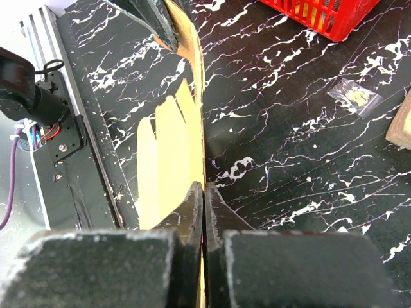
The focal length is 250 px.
[INFO] the small plastic bag at (x=353, y=96) max extent: 6 centimetres
[INFO] width of the small plastic bag at (x=353, y=96) in scene: 4 centimetres
[INFO] depth of the small plastic bag at (x=353, y=96): 35 centimetres
